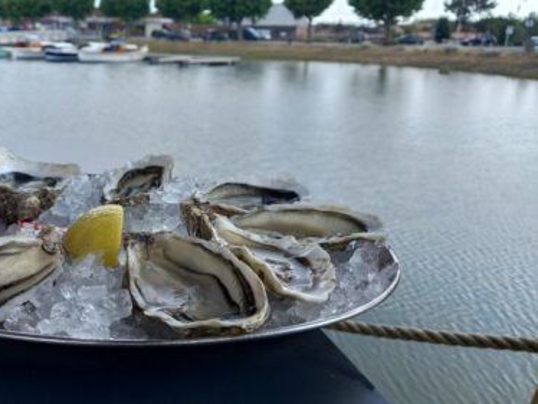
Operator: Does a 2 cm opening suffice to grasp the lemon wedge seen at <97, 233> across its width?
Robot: No.
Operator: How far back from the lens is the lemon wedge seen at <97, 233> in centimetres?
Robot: 57.3 cm.
